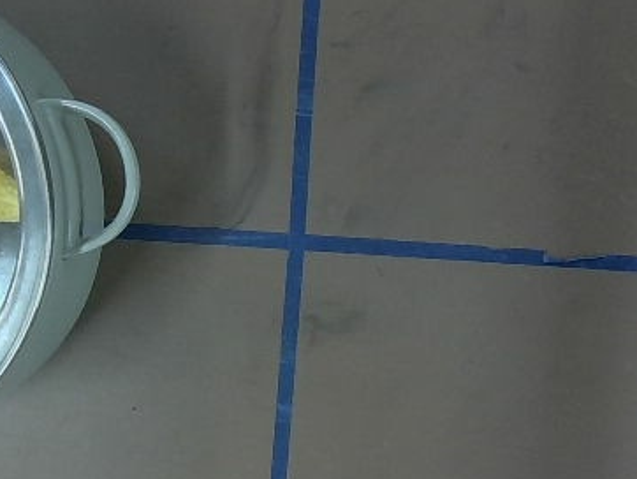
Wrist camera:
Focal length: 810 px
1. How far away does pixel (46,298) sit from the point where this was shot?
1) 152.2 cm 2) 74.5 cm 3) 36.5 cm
3
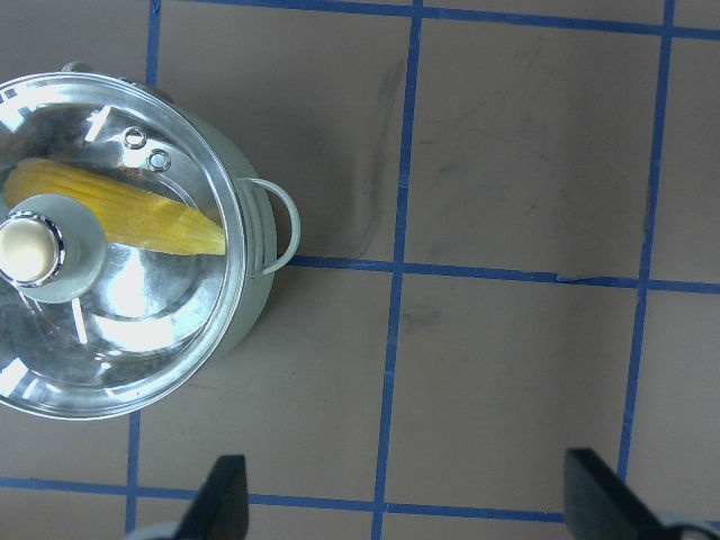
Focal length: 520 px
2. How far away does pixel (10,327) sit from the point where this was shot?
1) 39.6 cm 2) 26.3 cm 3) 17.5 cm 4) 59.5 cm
1
